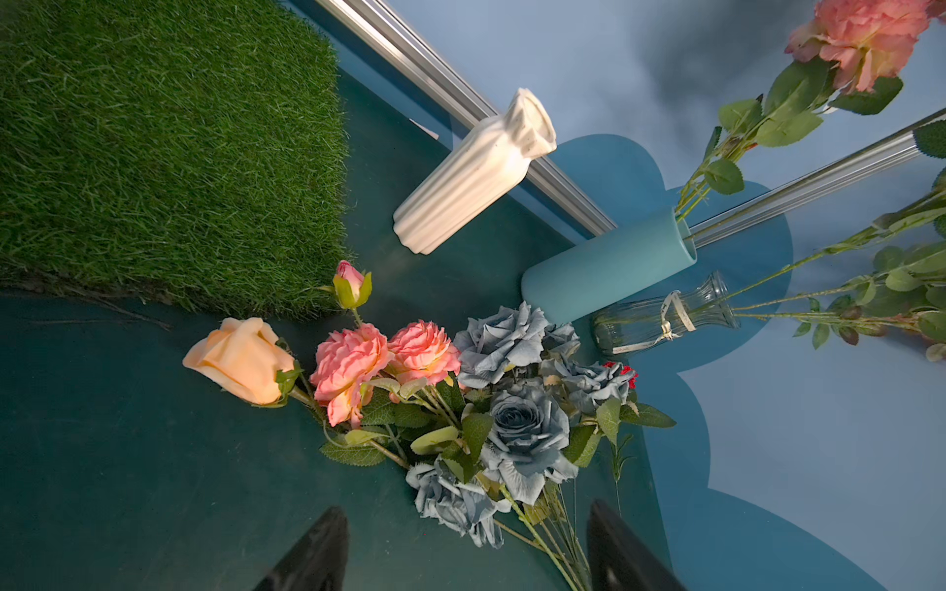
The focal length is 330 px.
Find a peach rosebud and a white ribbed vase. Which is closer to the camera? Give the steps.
Peach rosebud: pixel (238, 355), depth ≈ 19.3 cm
White ribbed vase: pixel (488, 165), depth ≈ 27.2 cm
Depths: 19.3 < 27.2
Closer to the camera: peach rosebud
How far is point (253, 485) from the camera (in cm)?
21.5
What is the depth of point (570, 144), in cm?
50.9
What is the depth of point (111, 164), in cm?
19.9
